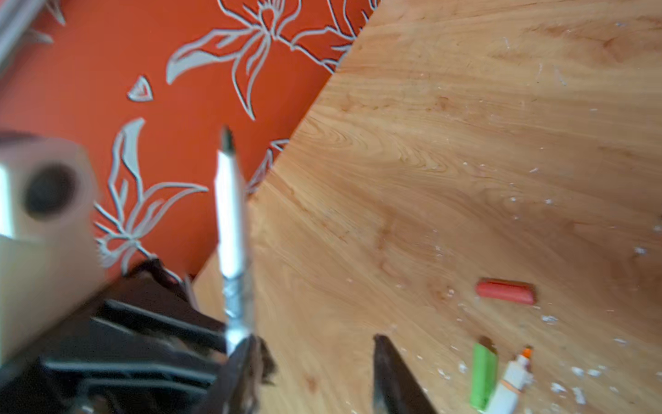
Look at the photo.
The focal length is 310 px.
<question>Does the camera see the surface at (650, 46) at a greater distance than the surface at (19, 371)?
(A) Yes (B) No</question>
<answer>A</answer>
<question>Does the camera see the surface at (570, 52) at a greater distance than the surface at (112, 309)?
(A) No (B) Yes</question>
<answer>B</answer>
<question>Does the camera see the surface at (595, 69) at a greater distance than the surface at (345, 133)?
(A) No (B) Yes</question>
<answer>A</answer>
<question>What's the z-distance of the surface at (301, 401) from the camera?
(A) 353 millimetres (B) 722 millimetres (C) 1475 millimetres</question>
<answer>A</answer>
